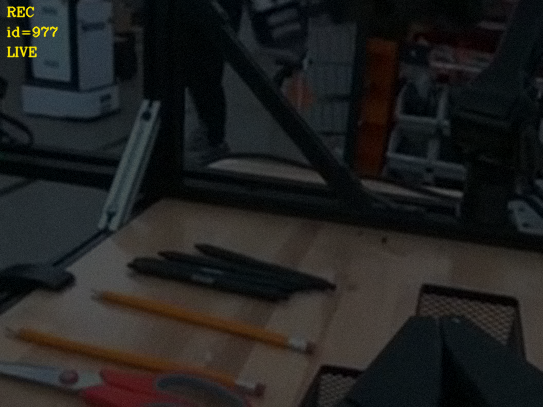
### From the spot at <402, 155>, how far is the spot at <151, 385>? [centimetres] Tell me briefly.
roughly 217 cm

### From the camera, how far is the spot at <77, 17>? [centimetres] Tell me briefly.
It's roughly 398 cm from the lens.

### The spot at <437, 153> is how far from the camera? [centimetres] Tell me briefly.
I'd estimate 245 cm.

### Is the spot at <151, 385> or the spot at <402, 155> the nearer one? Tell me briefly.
The spot at <151, 385> is closest.

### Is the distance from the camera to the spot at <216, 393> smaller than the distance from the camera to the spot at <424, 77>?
Yes.

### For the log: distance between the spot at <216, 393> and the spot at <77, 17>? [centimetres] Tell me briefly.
I get 389 cm.

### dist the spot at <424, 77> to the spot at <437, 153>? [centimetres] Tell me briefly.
Approximately 28 cm.

